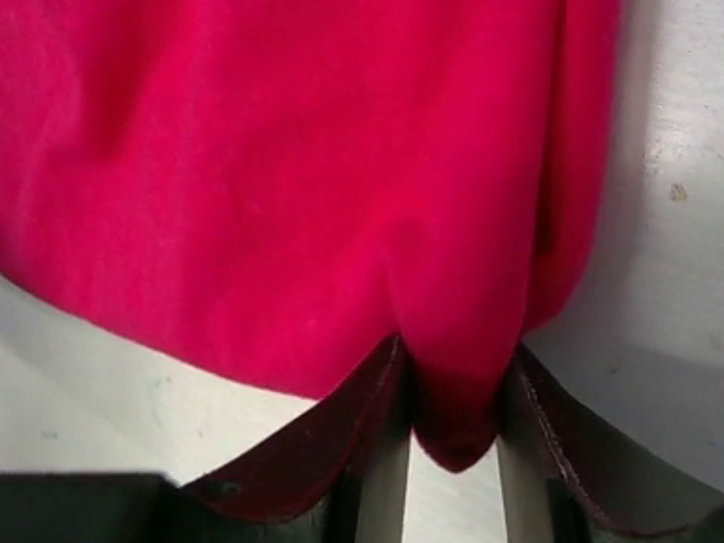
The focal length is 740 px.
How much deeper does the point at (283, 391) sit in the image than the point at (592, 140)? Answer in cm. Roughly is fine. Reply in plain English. I'd say 7cm.
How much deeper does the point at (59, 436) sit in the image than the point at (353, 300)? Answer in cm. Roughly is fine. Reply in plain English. I'd say 18cm.
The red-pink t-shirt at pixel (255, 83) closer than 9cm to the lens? no
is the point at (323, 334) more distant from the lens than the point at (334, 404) yes
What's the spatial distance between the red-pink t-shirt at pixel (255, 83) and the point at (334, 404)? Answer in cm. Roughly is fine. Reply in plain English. About 7cm, straight-line.
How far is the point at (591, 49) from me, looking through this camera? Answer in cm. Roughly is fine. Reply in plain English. The camera is 11cm from the point at (591, 49).
